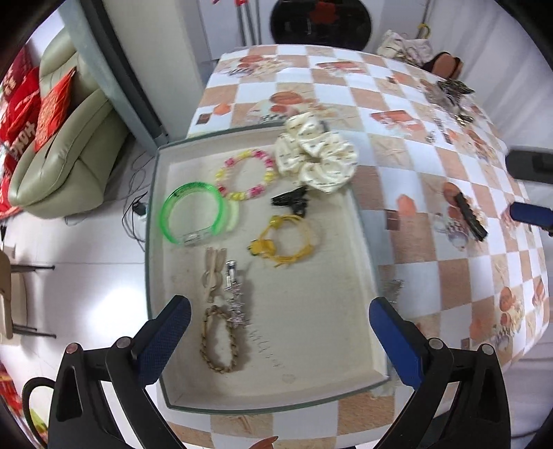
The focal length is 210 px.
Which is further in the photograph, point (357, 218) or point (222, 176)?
point (222, 176)

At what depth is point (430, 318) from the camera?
0.615ft

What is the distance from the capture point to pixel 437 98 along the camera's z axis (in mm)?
299

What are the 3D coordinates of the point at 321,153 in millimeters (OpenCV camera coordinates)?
(43, -83, 201)

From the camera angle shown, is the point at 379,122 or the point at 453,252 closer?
the point at 453,252

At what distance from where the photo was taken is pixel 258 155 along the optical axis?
244 millimetres

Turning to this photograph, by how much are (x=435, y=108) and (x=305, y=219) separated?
0.411m

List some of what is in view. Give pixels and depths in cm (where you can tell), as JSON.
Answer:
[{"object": "cream scrunchie", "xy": [316, 157], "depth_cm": 20.9}, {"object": "tray", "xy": [366, 242], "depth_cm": 18.6}, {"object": "silver clip", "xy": [237, 301], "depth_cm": 19.4}, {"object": "beige clip", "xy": [213, 276], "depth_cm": 20.1}, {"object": "yellow tie", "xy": [285, 244]}, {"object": "bead bracelet", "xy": [245, 180]}]

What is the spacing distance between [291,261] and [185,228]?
0.395 feet

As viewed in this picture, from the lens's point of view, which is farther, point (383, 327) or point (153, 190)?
point (153, 190)

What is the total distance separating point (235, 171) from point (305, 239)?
11.5 centimetres

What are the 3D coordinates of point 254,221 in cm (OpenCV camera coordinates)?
(-2.5, -1.5, 22.0)

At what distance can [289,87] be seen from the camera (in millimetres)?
302

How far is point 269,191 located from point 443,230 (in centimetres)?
23.1

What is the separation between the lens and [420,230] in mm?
220

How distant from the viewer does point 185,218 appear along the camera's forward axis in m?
0.223

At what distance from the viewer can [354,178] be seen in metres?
0.242

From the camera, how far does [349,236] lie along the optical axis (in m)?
0.216
